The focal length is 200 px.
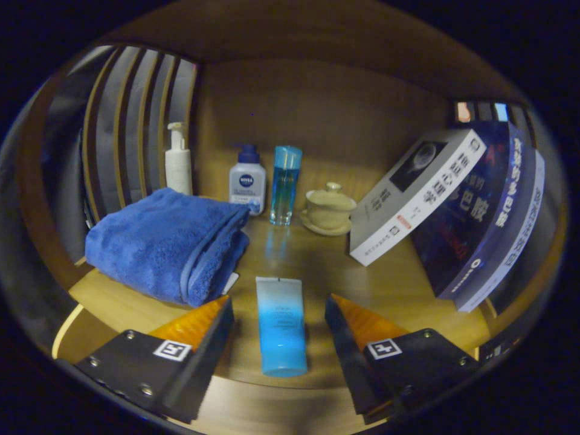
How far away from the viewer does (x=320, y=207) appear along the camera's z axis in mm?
272

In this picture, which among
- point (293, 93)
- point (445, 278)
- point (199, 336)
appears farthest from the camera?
point (293, 93)

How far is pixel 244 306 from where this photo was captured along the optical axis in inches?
6.27

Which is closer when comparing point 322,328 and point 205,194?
point 322,328

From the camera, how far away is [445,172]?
0.160 m

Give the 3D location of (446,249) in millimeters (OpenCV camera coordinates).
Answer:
(210, 46, 199)

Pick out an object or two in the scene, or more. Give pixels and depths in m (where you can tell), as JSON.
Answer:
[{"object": "tube", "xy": [281, 326], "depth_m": 0.117}, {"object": "warm tan wooden countertop", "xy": [314, 260], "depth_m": 0.243}, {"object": "clear turquoise bottle", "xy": [286, 185]}, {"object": "deep blue folded towel", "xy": [170, 243], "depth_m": 0.140}, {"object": "dark blue cap", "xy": [248, 153], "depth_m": 0.279}, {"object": "white pump bottle", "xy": [177, 160], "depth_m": 0.265}]

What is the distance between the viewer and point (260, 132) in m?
0.323

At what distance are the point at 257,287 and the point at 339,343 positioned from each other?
0.324ft

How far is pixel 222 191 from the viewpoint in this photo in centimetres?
38.7

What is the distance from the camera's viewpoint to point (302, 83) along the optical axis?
0.884ft

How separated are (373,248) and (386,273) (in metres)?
0.048

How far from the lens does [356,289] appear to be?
19.8 centimetres

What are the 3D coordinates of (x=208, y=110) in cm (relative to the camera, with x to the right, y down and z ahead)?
(-15.5, -24.0, 30.5)

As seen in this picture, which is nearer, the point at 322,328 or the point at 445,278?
the point at 322,328

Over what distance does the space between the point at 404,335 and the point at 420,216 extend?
169 mm

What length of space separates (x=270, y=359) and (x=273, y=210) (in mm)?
242

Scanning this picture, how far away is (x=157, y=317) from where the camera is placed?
0.400 feet
